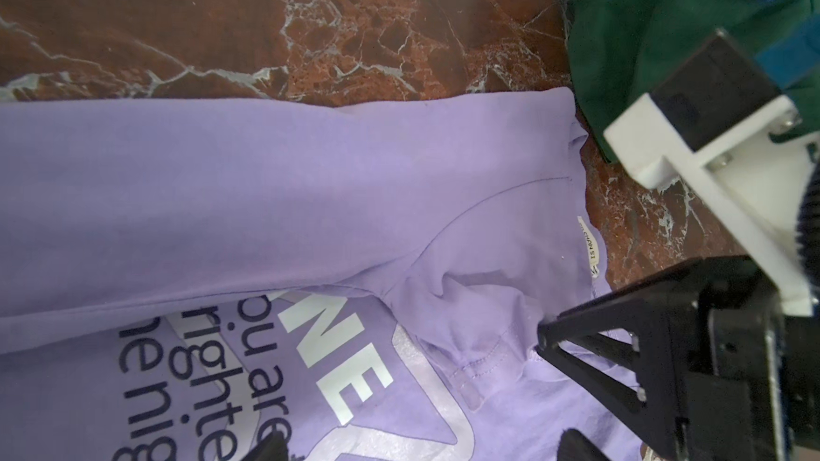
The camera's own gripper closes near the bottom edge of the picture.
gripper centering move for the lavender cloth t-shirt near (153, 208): left: 11.6 cm / up: 4.9 cm
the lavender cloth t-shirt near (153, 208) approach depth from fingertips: 7.3 cm
